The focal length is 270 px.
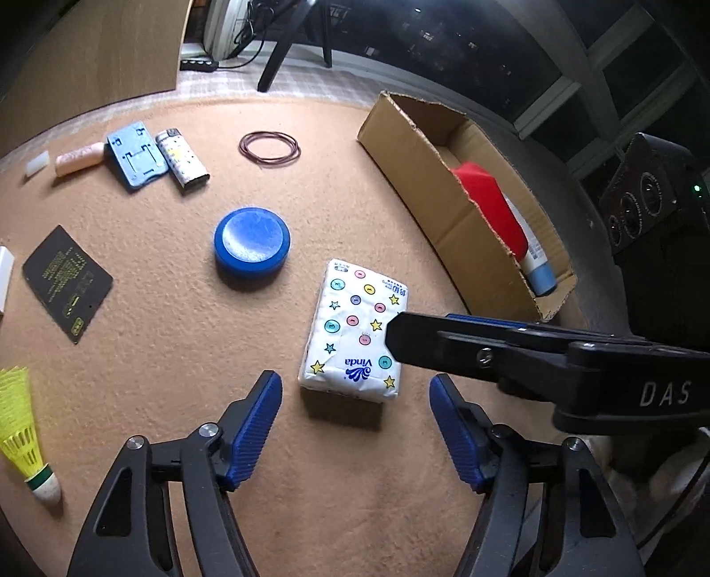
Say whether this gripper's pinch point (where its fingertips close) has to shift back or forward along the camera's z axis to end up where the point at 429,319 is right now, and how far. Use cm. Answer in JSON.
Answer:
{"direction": "back", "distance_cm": 4.0}

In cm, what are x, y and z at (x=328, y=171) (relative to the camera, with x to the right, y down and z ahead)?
(-2.6, -11.8, 22.3)

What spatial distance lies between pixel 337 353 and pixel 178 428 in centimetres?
9.9

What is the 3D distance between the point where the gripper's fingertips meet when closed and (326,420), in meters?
0.04

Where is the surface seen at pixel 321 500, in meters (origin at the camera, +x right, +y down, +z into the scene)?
(-0.021, 0.114, 0.127)

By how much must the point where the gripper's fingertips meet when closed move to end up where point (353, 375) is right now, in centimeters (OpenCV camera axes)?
(-0.1, 0.2, 0.6)

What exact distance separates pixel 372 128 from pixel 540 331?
0.829 feet

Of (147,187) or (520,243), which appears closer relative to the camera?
(147,187)

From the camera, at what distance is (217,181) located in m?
0.17

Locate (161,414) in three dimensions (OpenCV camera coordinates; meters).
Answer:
(-0.106, 0.060, 0.111)

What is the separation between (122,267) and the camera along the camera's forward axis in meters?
0.12

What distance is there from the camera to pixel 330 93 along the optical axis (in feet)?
0.97

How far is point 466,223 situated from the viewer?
0.639ft

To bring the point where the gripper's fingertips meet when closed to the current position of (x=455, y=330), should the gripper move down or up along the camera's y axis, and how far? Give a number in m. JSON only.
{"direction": "up", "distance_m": 0.026}

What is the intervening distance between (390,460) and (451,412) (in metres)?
0.09

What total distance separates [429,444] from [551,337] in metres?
0.14

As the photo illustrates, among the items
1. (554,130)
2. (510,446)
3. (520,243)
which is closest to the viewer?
(510,446)

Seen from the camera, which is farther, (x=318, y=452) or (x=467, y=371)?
(x=318, y=452)

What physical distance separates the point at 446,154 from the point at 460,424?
357 millimetres

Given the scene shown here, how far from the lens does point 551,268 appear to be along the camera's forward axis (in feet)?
0.91

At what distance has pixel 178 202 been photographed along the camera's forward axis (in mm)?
156

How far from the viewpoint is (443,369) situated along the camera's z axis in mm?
85

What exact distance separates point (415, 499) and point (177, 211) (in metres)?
0.26

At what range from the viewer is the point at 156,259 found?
0.453 feet

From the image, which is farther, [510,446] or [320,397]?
[320,397]

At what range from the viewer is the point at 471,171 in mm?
233

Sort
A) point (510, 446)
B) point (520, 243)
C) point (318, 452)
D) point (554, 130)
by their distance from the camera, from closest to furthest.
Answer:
1. point (510, 446)
2. point (318, 452)
3. point (520, 243)
4. point (554, 130)
